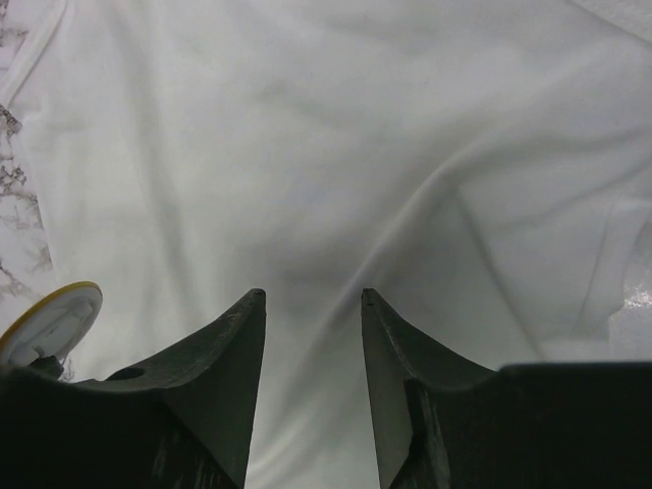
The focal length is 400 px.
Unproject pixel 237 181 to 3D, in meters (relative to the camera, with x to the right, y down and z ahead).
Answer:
(-0.042, -0.030, 0.184)

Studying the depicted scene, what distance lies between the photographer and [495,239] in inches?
5.42

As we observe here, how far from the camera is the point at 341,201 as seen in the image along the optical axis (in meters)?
0.162

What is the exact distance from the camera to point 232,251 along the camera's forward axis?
0.638 feet

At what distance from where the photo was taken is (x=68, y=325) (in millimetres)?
143

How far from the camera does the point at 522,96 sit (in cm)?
12.3

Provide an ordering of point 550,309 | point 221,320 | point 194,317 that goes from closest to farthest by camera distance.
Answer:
point 221,320, point 550,309, point 194,317

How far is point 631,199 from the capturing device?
4.63 inches

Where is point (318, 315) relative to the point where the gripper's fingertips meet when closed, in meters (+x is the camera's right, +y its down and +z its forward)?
(0.001, 0.011, 0.031)

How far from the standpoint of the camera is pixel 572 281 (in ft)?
0.427

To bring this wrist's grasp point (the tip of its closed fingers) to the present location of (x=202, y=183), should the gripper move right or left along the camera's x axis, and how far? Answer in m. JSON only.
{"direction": "left", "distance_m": 0.055}

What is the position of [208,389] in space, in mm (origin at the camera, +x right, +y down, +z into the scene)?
(-24, 28, 78)

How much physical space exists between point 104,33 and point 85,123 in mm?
51

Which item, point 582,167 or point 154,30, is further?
point 154,30

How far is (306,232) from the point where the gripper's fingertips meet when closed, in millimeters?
35

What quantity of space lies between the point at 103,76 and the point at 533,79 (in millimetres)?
205

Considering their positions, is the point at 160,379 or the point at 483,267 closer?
the point at 160,379

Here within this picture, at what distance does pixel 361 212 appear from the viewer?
0.521 feet

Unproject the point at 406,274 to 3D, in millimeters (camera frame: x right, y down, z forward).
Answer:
(31, 11, 156)

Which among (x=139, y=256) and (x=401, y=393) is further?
(x=139, y=256)

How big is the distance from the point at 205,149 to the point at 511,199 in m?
0.135

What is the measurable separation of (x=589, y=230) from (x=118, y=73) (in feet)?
0.727

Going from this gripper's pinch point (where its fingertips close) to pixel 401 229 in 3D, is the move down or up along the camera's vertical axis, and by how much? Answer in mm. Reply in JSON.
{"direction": "up", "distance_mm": 26}

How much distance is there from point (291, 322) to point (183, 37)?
0.457 feet

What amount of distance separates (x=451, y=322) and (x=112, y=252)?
0.652ft

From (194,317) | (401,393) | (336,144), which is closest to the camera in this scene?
(401,393)

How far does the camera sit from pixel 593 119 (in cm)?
11.6
